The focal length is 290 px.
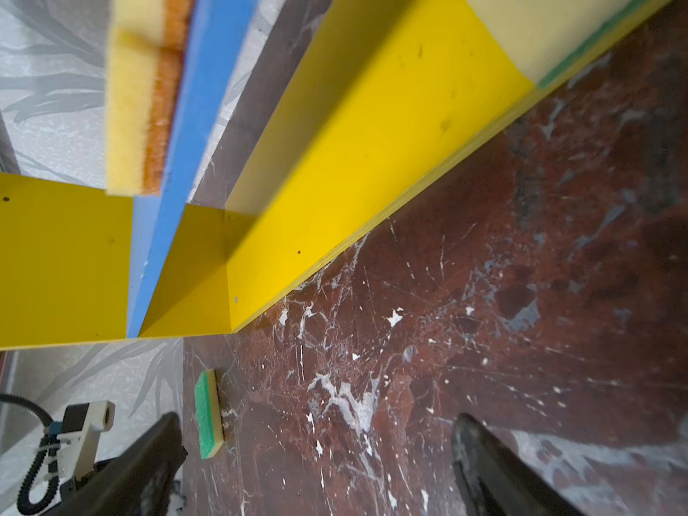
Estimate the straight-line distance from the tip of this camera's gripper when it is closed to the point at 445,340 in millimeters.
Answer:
107

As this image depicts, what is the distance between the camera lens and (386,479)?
0.200 m

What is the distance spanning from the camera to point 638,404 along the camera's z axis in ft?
0.387

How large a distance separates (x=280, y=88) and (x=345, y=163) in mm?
200

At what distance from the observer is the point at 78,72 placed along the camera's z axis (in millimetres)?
432

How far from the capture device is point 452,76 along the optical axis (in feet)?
0.556

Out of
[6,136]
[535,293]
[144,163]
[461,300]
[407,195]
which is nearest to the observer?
[144,163]

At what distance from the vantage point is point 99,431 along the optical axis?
323mm

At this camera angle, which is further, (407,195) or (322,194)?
(322,194)

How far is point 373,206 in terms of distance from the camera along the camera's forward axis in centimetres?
21.0

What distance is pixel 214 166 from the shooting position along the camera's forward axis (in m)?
0.583

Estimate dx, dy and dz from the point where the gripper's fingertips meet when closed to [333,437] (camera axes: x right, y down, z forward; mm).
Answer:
(1, 90, 150)

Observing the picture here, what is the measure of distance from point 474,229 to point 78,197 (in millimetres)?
466

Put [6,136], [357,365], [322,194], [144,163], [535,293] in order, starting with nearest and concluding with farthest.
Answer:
[144,163]
[535,293]
[357,365]
[322,194]
[6,136]

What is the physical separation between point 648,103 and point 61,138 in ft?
2.695

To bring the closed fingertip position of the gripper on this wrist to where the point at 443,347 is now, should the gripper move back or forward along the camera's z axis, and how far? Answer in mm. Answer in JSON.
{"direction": "forward", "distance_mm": 83}

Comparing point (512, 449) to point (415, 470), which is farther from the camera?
point (415, 470)

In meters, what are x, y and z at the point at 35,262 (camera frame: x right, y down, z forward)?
(-0.357, 0.004, 0.298)

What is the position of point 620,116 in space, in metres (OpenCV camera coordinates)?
(0.108, -0.052, 0.128)

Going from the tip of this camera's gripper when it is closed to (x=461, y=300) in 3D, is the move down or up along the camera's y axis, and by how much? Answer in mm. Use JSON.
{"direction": "up", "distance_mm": 29}

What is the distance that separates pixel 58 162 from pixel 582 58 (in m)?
0.873

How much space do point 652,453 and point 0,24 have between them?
0.727 meters

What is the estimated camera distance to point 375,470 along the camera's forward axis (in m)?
0.207

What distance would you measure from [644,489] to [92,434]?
18.35 inches

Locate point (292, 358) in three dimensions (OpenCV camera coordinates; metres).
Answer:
(-0.056, 0.099, 0.301)

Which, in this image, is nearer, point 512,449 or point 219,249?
point 512,449

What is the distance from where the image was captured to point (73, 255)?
32.3 centimetres
